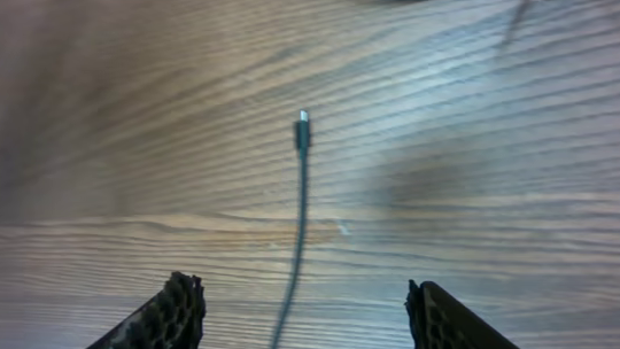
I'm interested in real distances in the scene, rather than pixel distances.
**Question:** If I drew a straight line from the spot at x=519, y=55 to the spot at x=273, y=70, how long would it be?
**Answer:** Roughly 167 millimeters in a straight line.

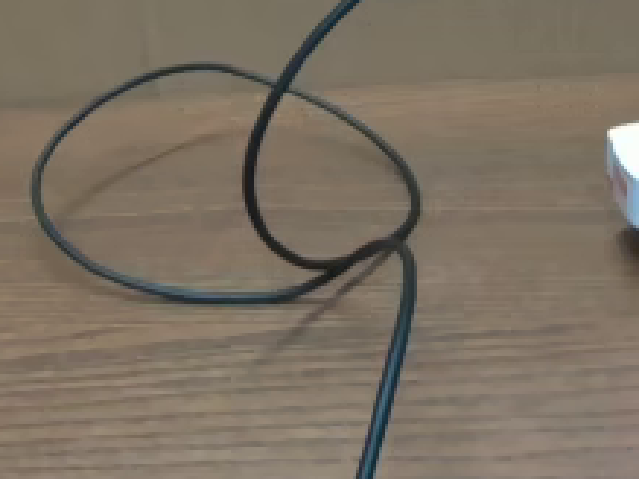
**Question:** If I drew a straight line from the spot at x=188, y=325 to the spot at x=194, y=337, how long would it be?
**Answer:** Roughly 10 millimeters in a straight line.

